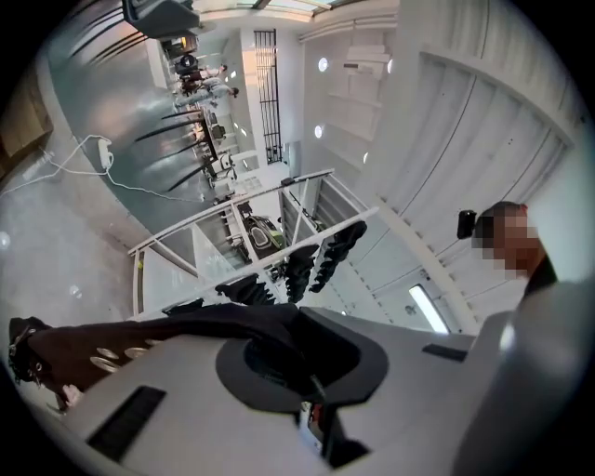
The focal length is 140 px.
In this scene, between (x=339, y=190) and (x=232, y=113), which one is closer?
(x=339, y=190)

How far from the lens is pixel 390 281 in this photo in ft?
7.914

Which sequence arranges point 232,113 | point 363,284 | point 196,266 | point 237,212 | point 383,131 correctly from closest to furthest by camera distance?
point 196,266
point 237,212
point 383,131
point 363,284
point 232,113

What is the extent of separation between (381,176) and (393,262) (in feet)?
4.924

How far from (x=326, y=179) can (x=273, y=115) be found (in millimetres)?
6045

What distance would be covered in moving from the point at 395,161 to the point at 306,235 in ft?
5.386

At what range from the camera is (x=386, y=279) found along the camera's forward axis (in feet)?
8.315

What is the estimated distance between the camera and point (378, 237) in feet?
7.647

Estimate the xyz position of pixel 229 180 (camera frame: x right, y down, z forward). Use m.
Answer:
(-2.803, -2.414, 5.313)

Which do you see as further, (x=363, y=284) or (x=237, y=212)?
(x=363, y=284)

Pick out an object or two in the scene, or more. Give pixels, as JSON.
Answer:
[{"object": "bag", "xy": [139, 336]}]

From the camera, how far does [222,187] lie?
5.046 meters

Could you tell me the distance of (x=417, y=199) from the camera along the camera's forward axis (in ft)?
4.709

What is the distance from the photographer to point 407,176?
1.429 m

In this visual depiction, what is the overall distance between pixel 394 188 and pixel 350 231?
1.372 m

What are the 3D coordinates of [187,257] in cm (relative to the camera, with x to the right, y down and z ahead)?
(-125.2, 22.6, 137.4)

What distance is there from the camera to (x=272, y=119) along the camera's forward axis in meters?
5.009

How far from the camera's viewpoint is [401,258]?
2017 mm
